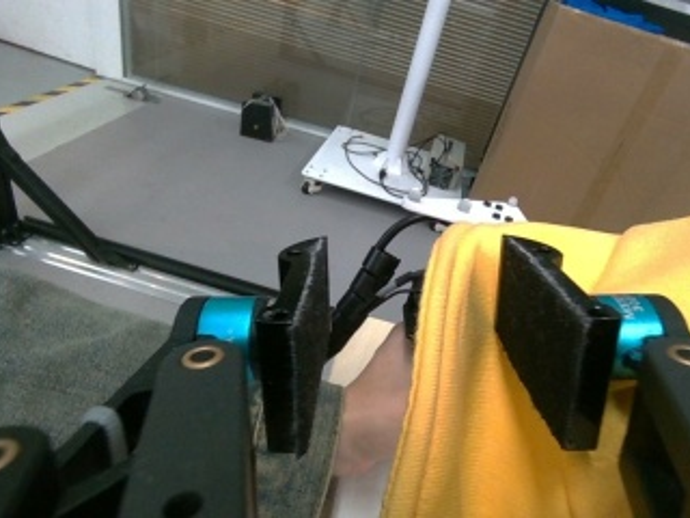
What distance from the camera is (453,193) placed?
1.92 m

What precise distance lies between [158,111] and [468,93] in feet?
4.62

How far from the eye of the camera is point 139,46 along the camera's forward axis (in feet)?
7.52

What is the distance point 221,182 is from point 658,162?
151.8 centimetres

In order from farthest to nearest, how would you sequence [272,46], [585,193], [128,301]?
[272,46] → [585,193] → [128,301]

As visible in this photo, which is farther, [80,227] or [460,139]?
[460,139]

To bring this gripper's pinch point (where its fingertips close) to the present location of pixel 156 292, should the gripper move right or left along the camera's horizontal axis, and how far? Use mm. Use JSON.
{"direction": "left", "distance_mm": 498}

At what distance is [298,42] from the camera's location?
2119 millimetres

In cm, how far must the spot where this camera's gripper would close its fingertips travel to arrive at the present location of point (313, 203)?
166.6

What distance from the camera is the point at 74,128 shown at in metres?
1.88

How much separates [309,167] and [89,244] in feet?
2.69

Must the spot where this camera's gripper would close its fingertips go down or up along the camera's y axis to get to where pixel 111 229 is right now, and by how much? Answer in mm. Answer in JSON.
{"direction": "up", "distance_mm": 93}

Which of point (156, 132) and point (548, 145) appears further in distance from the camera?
point (156, 132)

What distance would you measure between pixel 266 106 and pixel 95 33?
1.02 meters

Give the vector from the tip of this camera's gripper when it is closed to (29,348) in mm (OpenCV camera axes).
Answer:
(-169, 38, 125)

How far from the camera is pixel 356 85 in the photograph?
216.3cm

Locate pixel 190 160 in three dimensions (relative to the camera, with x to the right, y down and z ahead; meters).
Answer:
(-0.598, -0.382, 1.853)

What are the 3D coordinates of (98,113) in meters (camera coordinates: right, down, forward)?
(-1.046, -0.619, 2.029)

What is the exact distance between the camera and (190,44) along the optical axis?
2.23 m

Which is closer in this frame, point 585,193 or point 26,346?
point 26,346

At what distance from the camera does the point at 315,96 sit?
222.5cm

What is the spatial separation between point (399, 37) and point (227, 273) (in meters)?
1.34

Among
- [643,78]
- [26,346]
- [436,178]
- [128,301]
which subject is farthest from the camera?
[436,178]

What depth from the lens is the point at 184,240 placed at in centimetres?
144.9

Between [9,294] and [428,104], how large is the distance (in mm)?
2115

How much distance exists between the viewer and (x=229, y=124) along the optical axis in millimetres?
2199

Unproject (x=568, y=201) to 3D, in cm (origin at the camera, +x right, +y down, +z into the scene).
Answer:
(78.1, -20.0, 160.1)
